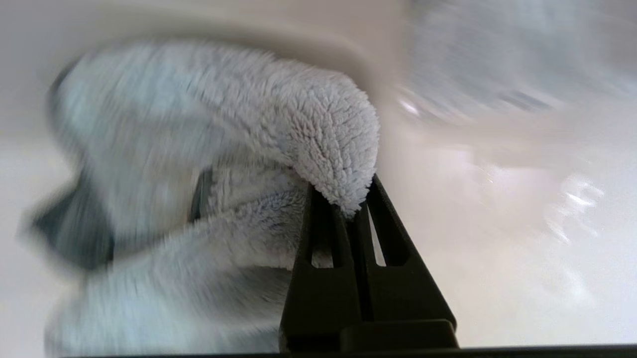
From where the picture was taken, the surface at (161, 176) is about 13.0 cm away.
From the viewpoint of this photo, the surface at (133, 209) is 13.2 cm away.
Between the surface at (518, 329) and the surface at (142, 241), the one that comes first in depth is the surface at (142, 241).
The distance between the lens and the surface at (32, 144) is 12.3 cm.
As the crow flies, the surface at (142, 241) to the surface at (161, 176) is 3.0 cm.
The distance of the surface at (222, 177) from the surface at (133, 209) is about 3.9 cm.
